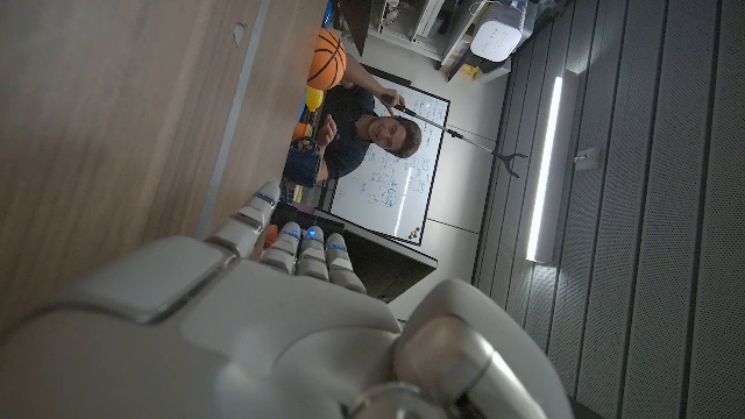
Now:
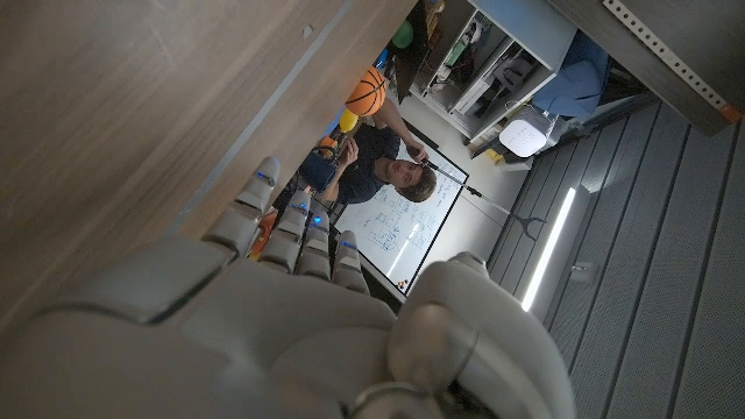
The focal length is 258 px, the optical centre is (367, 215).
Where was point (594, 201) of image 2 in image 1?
[583, 83]
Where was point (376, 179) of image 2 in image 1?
[360, 140]
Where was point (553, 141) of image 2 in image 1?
[528, 32]
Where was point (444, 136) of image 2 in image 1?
[414, 69]
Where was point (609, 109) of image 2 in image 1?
out of view
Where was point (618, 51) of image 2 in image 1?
out of view
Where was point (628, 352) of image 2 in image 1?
[645, 223]
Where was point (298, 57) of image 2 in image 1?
[240, 67]
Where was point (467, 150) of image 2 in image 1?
[441, 74]
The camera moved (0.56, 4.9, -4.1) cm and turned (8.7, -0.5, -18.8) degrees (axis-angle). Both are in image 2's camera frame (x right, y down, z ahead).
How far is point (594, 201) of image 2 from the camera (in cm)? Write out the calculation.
In image 1: (583, 83)
Lens distortion: small, but non-square pixels can throw off triangulation
Depth by eye ~ 183.8 cm
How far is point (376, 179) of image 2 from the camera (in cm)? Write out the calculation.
In image 1: (360, 140)
Lens distortion: small
Without the rotation = (360, 140) rotated by (-8.7, 0.5, 18.8) degrees = (380, 182)
Disparity in x = 380 - 376 = 4 px, too small to triangulate
Depth by eye ~ 142.5 cm
